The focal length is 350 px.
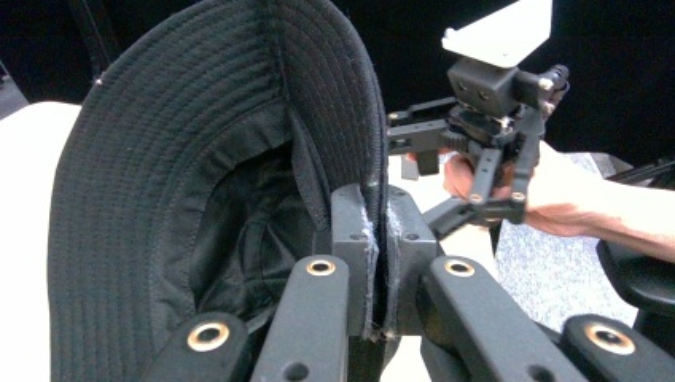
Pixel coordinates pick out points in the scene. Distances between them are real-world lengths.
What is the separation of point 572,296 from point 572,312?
2.45 inches

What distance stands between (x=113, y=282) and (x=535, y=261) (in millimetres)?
1282

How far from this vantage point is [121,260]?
190 millimetres

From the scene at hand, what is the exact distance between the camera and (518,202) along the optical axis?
20.6 cm

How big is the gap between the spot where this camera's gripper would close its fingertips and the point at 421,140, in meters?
0.165

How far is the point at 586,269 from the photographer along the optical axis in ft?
3.809

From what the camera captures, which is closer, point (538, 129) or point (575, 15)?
point (538, 129)

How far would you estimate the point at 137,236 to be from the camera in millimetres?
196

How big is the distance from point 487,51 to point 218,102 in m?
0.167

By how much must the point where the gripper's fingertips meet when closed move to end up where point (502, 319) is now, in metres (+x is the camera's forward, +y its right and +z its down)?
(-0.057, 0.017, 0.013)

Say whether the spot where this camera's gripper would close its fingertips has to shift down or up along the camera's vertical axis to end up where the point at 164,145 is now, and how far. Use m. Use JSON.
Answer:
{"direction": "up", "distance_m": 0.033}

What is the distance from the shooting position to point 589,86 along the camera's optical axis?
0.725m

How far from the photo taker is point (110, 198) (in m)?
0.186

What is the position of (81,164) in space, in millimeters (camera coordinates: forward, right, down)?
(177, -132, -14)

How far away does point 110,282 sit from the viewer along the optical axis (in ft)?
0.610

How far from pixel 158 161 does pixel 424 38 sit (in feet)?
2.168

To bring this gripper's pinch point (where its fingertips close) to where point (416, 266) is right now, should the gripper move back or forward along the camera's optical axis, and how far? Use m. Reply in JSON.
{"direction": "back", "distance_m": 0.032}

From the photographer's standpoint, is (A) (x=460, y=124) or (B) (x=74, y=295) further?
(A) (x=460, y=124)

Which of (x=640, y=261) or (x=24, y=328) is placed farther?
(x=640, y=261)

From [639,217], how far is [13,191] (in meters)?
0.574

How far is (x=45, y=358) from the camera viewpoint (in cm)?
23.7

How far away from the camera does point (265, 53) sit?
188 mm

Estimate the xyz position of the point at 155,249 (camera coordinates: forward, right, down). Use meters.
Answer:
(0.202, -0.107, 0.034)

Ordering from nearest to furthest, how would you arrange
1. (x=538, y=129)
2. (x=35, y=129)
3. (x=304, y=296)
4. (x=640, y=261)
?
(x=304, y=296)
(x=538, y=129)
(x=640, y=261)
(x=35, y=129)

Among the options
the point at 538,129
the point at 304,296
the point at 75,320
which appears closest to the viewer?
the point at 304,296

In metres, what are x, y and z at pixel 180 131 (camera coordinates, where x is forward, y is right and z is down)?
(0.194, -0.088, -0.034)

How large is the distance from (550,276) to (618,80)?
67.6 cm
